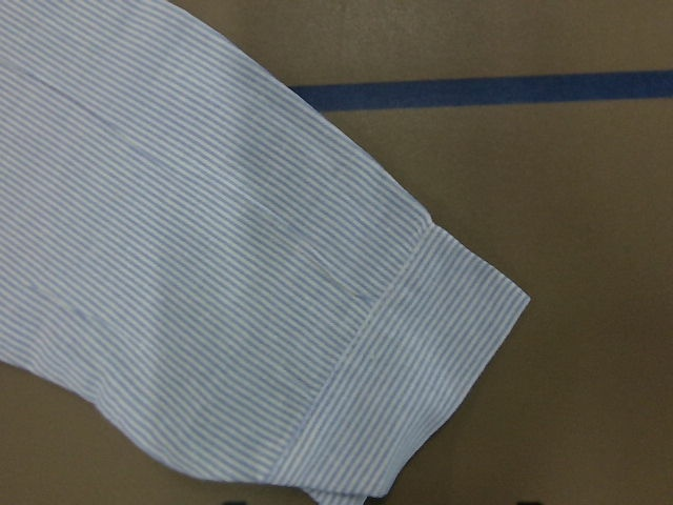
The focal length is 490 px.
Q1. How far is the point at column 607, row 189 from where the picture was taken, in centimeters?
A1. It's 17.2 centimeters away.

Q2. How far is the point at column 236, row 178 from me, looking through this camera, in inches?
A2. Roughly 7.2 inches from the viewpoint.

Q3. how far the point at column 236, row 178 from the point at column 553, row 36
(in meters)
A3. Around 0.127 meters.

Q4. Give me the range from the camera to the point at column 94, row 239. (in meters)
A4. Close to 0.184 meters.

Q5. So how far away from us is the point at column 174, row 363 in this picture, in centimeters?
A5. It's 17.9 centimeters away.

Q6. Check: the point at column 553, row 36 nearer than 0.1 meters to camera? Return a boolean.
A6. False

